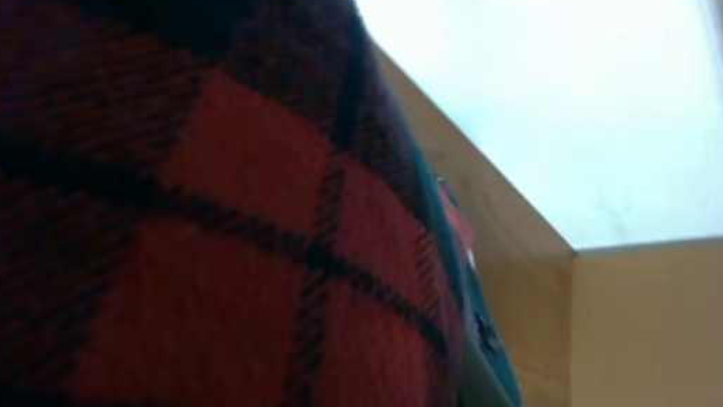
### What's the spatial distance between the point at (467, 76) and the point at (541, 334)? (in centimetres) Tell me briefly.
Around 51.9 centimetres.

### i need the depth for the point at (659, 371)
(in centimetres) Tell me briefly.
Close to 79.2 centimetres.

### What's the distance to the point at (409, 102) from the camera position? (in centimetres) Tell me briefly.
64.4 centimetres.

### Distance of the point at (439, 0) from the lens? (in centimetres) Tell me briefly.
Roughly 51.6 centimetres from the viewpoint.

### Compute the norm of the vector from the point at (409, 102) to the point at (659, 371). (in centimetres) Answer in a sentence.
They're about 67.2 centimetres apart.

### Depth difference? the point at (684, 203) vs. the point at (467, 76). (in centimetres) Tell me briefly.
About 13.8 centimetres.

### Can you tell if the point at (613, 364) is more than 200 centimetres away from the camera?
Nope

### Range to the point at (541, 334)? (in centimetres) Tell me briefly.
Somewhere near 84.3 centimetres.

